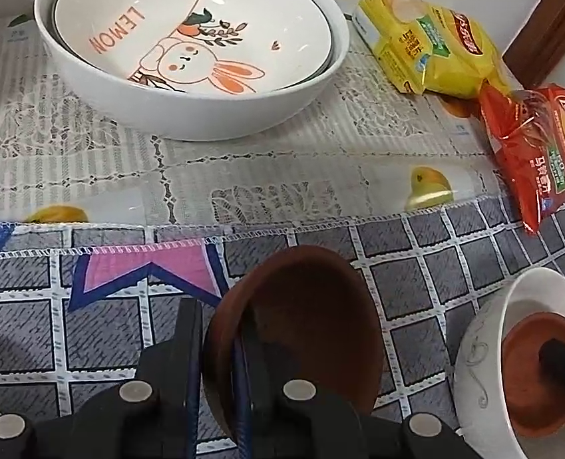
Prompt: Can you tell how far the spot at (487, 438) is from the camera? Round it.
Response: 17 centimeters

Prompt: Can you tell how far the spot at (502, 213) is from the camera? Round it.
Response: 30 centimeters

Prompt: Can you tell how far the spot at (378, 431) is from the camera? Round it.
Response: 8 centimeters

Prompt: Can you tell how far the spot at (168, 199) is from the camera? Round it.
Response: 21 centimeters

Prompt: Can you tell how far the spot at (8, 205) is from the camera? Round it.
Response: 19 centimeters

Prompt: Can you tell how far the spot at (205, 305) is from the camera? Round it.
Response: 20 centimeters

